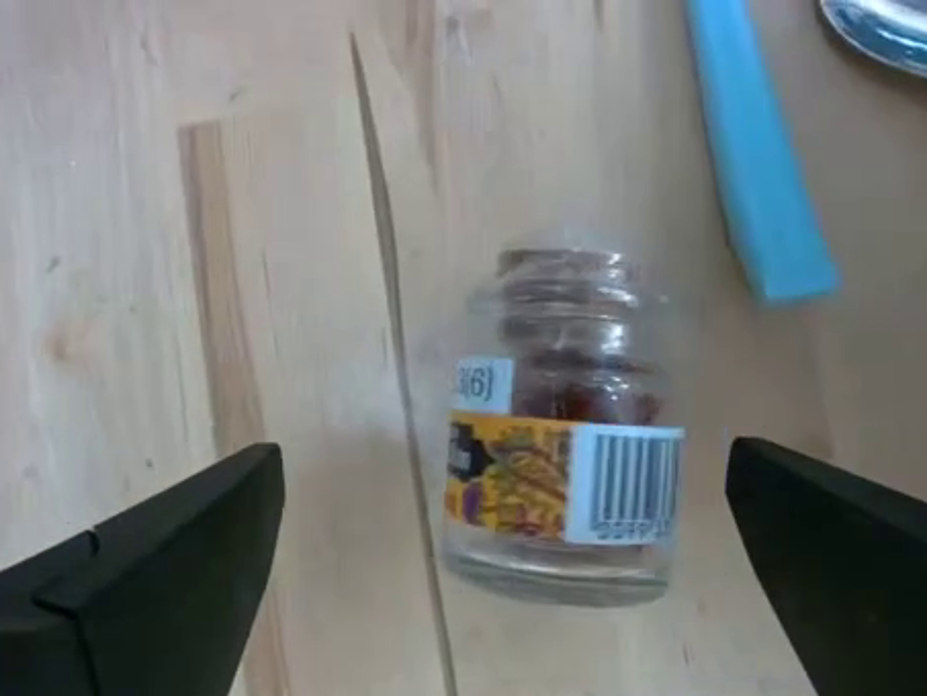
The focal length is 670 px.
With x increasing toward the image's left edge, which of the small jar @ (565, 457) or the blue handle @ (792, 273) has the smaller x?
the blue handle
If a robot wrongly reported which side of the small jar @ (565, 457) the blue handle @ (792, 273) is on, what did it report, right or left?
left
